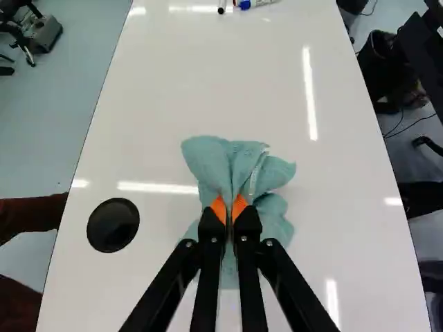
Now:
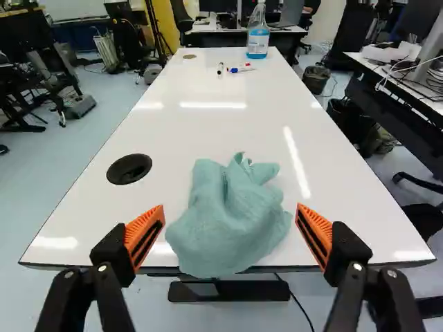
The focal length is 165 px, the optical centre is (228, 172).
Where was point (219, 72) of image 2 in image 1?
[220, 10]
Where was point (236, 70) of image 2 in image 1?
[248, 5]
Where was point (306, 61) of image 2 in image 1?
out of view
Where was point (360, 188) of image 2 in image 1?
[391, 275]
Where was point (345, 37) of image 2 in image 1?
out of view
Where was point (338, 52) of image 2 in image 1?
out of view
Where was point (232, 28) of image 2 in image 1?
out of view
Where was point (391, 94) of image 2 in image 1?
out of view
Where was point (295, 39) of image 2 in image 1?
out of view
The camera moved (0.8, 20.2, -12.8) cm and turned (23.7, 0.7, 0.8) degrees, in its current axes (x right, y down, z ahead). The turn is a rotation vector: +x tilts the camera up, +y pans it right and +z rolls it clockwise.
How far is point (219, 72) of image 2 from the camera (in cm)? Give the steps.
In image 1: (220, 10)
Lens distortion: small
Without the rotation = (220, 10) rotated by (-23.7, -0.7, -0.8) degrees = (219, 109)
Shift in y = 109 − 72 = 37 px
Pixels from centre = 109 − 172 = -63 px
Depth = (focal length × move down − pixels from centre × move ahead) / shift = (165 × 20.2 − (-63) × (-12.8)) / 37 = (3333 − 806.4) / 37 = 2526.6 / 37 = 68.3 cm
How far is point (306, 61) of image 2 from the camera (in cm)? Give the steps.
In image 1: out of view, so can't triangulate
Estimated depth ≈ 323.0 cm
